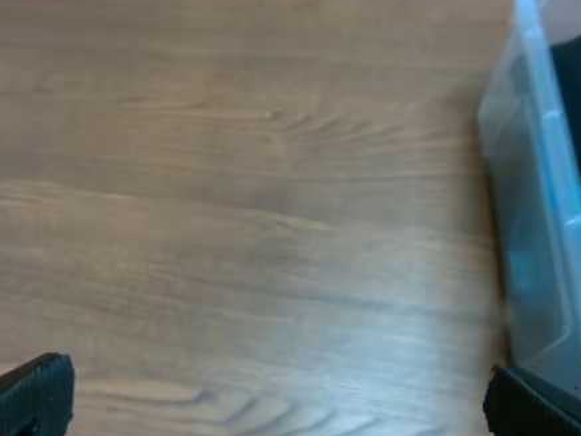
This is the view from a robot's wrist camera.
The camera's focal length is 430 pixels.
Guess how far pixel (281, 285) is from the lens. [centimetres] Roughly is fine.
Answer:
37 cm
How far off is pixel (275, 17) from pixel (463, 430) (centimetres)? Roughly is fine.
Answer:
48 cm
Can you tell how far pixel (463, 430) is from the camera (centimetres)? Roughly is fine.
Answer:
32 cm
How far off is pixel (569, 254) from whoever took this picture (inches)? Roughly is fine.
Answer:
10 in
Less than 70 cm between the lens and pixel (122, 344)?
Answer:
Yes
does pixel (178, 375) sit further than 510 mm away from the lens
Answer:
No
